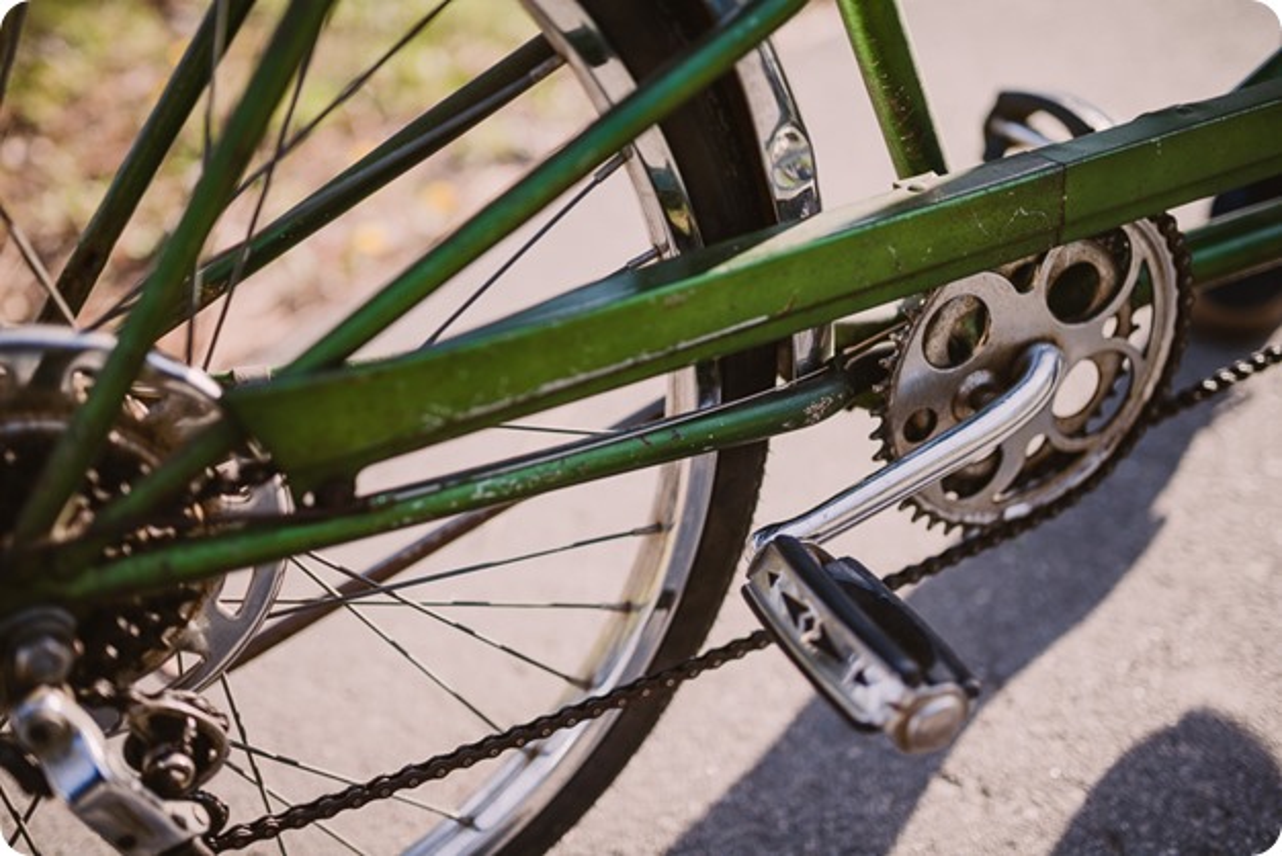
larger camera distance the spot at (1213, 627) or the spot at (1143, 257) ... The spot at (1213, 627)
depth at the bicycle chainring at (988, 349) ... 88.3 centimetres
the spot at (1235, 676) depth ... 105.5 centimetres
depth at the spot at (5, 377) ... 75.3 centimetres
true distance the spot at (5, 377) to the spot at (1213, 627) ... 69.7 centimetres
